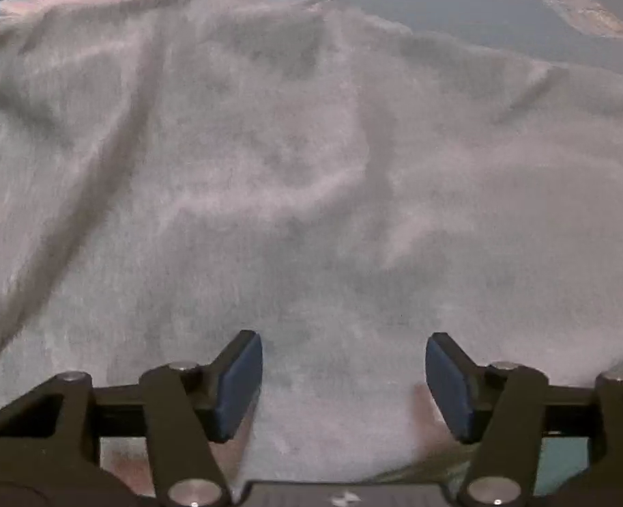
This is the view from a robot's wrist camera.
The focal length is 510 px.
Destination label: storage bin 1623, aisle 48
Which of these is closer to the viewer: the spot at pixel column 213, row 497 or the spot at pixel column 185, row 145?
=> The spot at pixel column 213, row 497.
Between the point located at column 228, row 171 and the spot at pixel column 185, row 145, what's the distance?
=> 0.8 inches.
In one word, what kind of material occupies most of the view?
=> Fabric
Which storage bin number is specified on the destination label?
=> Bin 1623
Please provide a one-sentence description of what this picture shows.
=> The picture shows the two dark jaws of a gripper positioned over a wrinkled, pale grey cloth, with a bluish surface visible along the upper edge.
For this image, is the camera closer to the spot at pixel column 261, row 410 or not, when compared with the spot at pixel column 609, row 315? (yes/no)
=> Yes.
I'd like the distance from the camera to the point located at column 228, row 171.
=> 7.8 inches.
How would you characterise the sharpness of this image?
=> Somewhat soft and grainy
